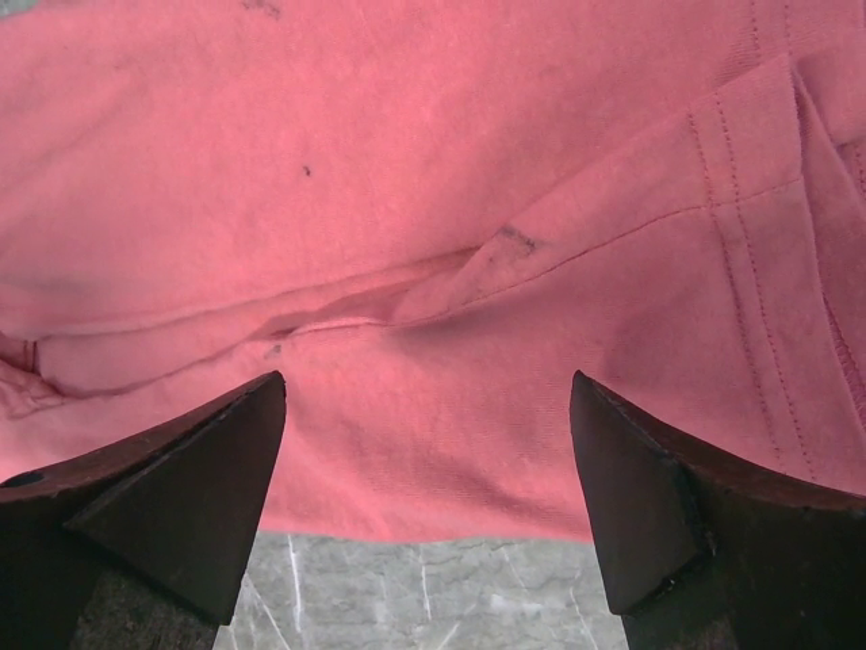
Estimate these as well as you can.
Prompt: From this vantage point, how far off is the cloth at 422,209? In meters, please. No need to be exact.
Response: The cloth at 422,209 has a depth from the camera of 0.18 m.

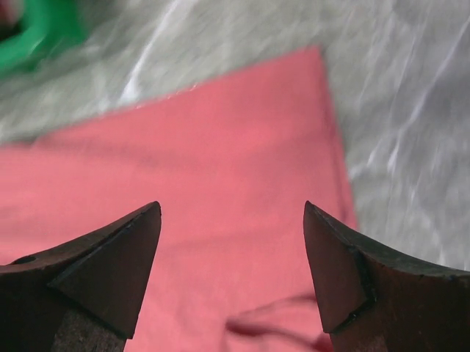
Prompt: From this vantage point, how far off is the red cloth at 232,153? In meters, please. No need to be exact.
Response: The red cloth at 232,153 has a depth from the camera of 0.24 m.

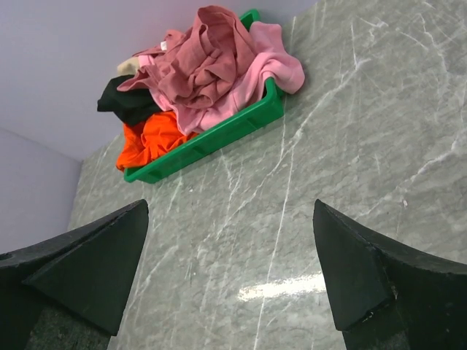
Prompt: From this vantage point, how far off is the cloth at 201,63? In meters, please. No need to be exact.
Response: The cloth at 201,63 has a depth from the camera of 0.46 m.

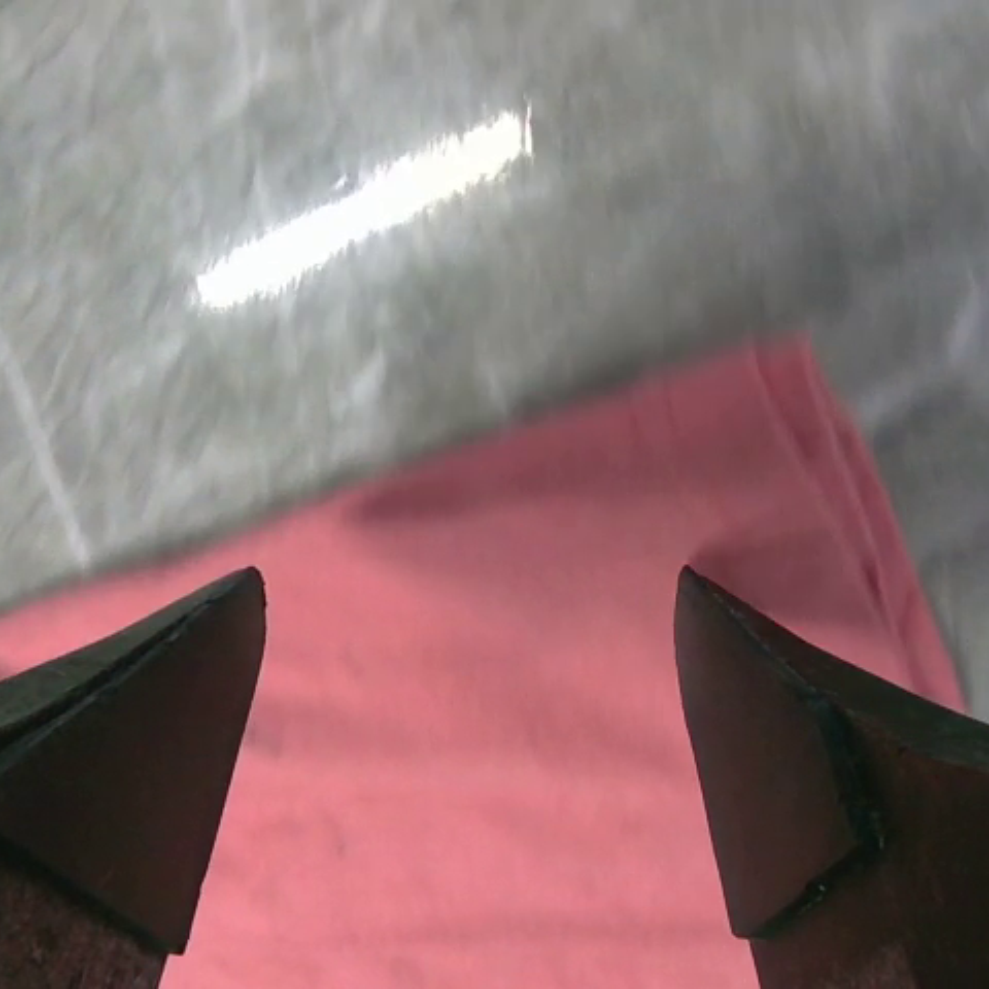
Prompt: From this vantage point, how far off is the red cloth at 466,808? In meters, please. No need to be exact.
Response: The red cloth at 466,808 has a depth from the camera of 0.21 m.

